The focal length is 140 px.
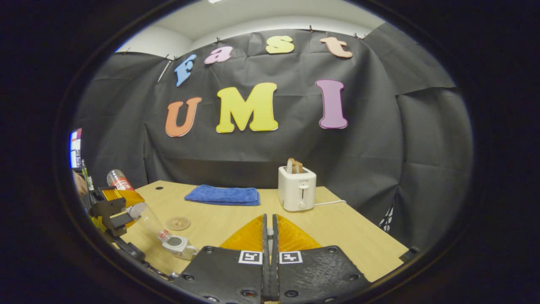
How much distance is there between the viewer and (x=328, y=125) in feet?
1.972

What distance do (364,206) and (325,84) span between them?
76.3 cm

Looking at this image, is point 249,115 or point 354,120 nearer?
point 354,120

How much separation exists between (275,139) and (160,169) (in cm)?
91.2

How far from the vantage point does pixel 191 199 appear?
1.767ft

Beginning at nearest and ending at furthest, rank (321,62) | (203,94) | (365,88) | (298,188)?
1. (298,188)
2. (365,88)
3. (321,62)
4. (203,94)

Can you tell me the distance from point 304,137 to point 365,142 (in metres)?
0.316

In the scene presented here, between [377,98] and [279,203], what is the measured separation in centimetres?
79.3

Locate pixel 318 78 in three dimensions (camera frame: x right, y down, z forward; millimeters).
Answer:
(264, -486, 608)

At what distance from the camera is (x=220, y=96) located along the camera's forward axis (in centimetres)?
73.5

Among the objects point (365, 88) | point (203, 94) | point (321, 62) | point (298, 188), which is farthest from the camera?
point (203, 94)

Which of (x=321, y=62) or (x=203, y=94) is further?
(x=203, y=94)

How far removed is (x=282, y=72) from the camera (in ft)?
2.197

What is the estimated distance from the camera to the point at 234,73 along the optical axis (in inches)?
28.37

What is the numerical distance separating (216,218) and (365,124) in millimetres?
812

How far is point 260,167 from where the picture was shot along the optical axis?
2.324ft

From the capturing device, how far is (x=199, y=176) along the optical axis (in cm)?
75.1

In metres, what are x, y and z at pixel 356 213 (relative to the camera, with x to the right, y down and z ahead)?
(0.312, 0.244, 0.383)

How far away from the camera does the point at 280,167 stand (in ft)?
2.084

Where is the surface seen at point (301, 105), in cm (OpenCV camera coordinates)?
(15.2, -29.0, 64.0)

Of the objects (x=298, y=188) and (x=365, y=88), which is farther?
(x=365, y=88)

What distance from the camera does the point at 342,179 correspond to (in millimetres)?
632

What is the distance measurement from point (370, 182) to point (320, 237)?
46.3 cm
